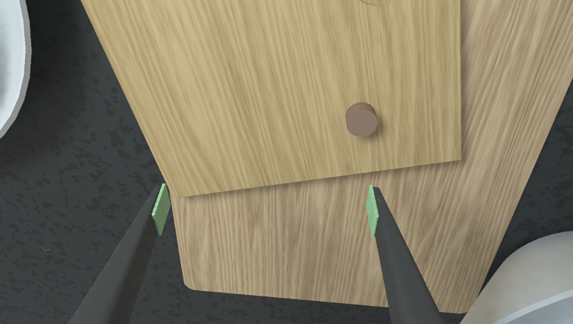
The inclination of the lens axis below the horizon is 56°.
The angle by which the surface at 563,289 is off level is 59°.
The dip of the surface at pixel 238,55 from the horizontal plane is 0°.
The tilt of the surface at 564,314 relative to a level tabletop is 0°.
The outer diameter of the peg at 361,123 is 1.5 cm.
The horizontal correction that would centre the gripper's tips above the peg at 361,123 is 4.2 cm.
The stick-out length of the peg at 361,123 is 0.8 cm.
